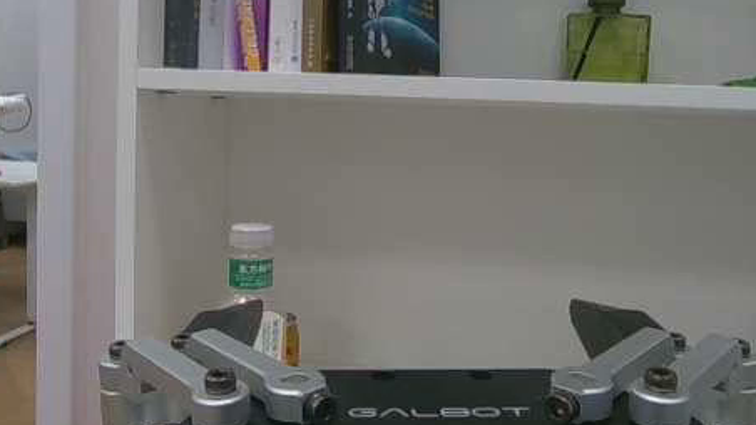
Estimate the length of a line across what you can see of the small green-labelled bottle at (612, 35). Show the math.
Physical size ≈ 9.0 cm
Opposite edges: (566, 35), (649, 35)
Apparent size = 649 - 566 = 83 px
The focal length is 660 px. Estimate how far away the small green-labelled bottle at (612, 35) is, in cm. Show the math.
Depth = focal length · physical size / apparent size = 660 · 9.0 / 83 = 71.6 cm
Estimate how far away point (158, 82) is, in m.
0.580
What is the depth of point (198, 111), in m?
0.724
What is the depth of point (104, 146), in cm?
85.8
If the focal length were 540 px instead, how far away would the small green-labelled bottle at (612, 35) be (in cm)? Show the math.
Depth = focal length · physical size / apparent size = 540 · 9.0 / 83 = 58.6 cm
